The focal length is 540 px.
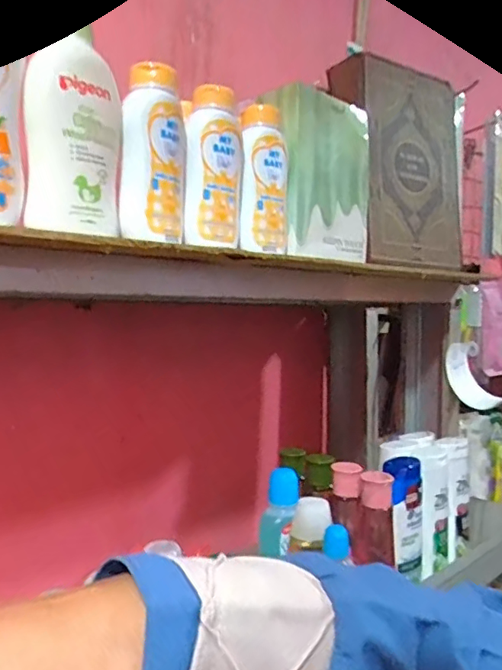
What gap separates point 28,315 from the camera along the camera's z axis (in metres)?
0.503

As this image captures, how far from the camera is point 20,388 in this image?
519 mm

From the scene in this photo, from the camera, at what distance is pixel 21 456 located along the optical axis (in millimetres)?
527

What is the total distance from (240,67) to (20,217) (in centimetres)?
49.1

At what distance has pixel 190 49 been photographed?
2.193 feet

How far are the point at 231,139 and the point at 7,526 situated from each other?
0.418 m

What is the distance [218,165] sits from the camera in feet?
1.315

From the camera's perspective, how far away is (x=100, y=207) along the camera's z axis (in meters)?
0.341

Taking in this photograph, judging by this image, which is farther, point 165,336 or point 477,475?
point 477,475

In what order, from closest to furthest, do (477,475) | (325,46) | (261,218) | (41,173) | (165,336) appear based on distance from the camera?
(41,173) < (261,218) < (165,336) < (325,46) < (477,475)

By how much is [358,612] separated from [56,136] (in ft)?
0.986

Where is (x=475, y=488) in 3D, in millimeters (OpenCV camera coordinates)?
(427, 292, 1021)

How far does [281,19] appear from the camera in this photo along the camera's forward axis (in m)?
0.720

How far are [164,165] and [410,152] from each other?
0.338m

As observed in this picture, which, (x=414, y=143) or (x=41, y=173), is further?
(x=414, y=143)

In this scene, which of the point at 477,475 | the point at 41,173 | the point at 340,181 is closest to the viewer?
the point at 41,173

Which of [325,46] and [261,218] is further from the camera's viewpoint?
[325,46]

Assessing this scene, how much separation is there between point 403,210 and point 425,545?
35.6 cm

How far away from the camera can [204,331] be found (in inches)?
24.04

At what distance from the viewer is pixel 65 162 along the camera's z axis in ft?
1.071

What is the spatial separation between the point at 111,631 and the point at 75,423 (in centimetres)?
40.1

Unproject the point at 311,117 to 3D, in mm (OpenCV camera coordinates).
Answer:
(54, -193, 477)

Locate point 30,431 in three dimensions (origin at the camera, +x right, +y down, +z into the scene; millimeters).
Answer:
(-218, 95, 529)
